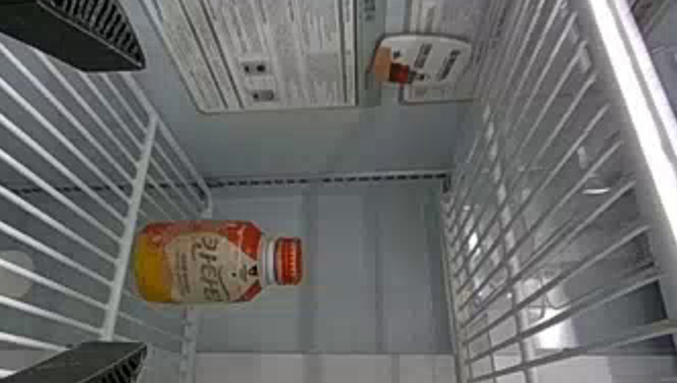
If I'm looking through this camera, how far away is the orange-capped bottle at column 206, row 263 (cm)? 32 centimetres
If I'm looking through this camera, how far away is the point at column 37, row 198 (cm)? 52 centimetres
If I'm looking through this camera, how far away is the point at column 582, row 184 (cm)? 20 centimetres
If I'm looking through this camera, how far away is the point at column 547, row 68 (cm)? 24 centimetres
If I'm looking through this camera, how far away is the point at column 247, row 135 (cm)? 43 centimetres
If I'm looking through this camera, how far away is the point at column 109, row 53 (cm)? 15 centimetres
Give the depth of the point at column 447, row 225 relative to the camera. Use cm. 49 centimetres
